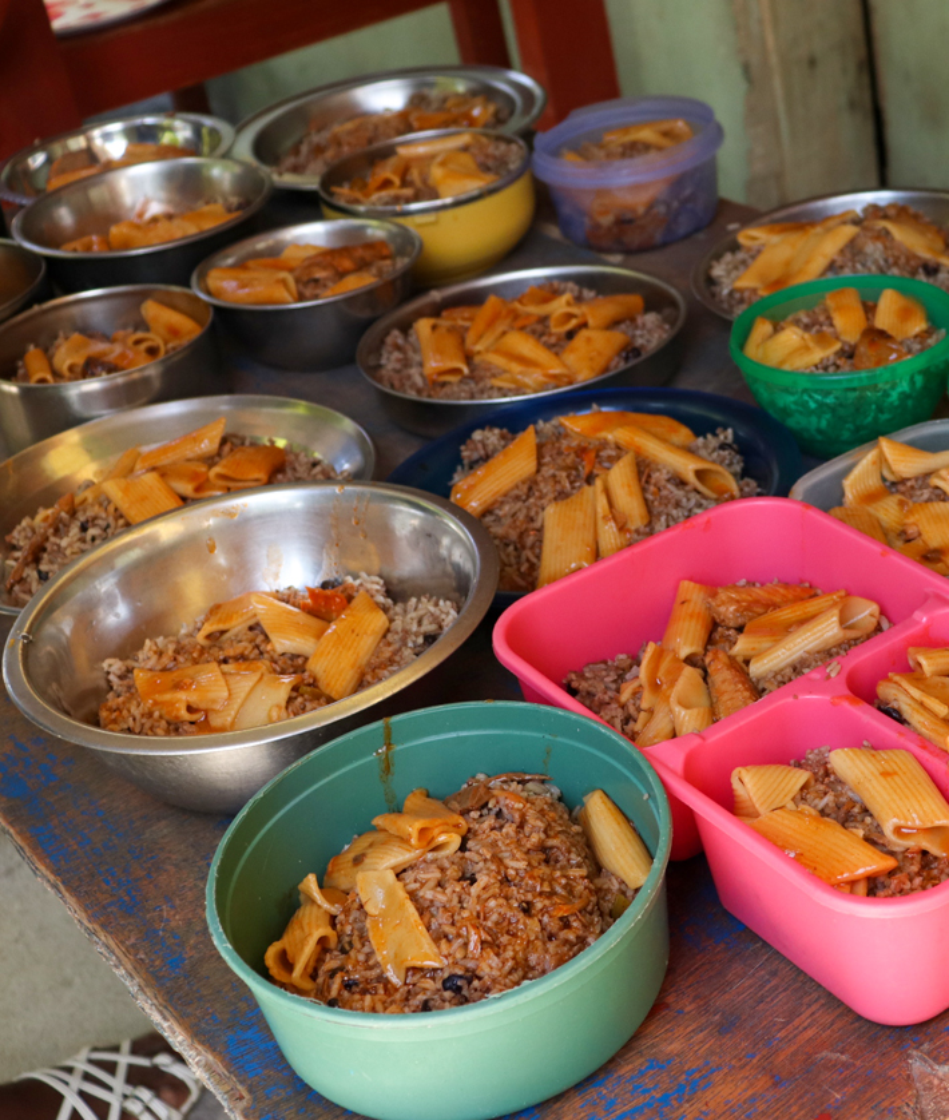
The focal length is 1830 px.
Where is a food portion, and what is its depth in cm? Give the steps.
Pixel: (460, 897)
Edge pixels: (267, 969), (636, 833)
Size in the image = √((636 - 267)² + (969 - 833)²) = 393 px
Real size ≈ 15.6 cm
Distance from the camera = focal length × real size / size in the image = 1830 × 15.6 / 393 = 72.6 cm
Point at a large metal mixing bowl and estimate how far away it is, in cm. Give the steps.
Pixel: (123, 205)
Edge pixels: (24, 245), (270, 186)
Size in the image = √((270 - 24)² + (245 - 186)²) = 253 px
Real size ≈ 17.6 cm
Distance from the camera = focal length × real size / size in the image = 1830 × 17.6 / 253 = 127.3 cm
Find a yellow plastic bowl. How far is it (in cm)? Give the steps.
Pixel: (448, 219)
Edge pixels: (320, 193), (528, 227)
Size in the image = √((528 - 320)² + (227 - 193)²) = 211 px
Real size ≈ 13.3 cm
Distance from the camera = focal length × real size / size in the image = 1830 × 13.3 / 211 = 115.4 cm
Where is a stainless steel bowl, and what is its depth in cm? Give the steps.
Pixel: (508, 289)
Edge pixels: (364, 374), (685, 305)
Size in the image = √((685 - 364)² + (374 - 305)²) = 328 px
Real size ≈ 18.8 cm
Distance from the camera = focal length × real size / size in the image = 1830 × 18.8 / 328 = 104.9 cm
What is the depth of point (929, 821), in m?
0.703
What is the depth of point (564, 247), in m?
1.200
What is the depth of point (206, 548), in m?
0.904
